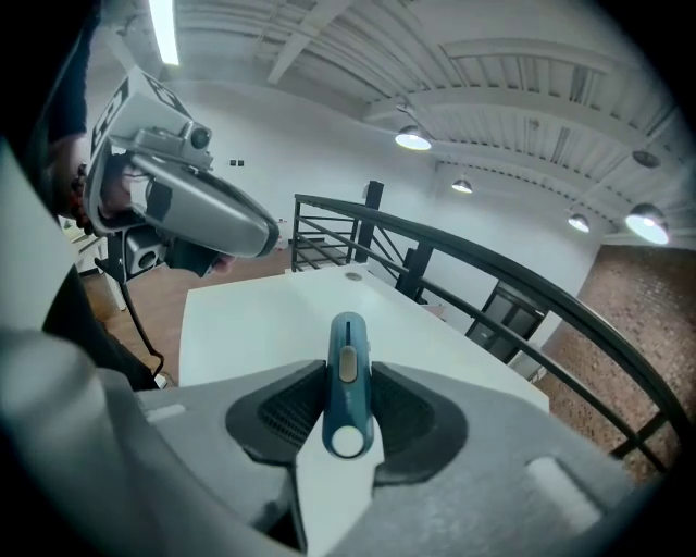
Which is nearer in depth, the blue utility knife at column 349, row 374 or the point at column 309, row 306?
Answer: the blue utility knife at column 349, row 374
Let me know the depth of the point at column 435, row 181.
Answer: 4.54 metres
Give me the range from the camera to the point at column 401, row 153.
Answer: 3.46 metres
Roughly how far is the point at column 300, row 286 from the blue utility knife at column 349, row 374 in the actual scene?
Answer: 0.41 metres
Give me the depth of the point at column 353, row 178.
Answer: 3.20 metres
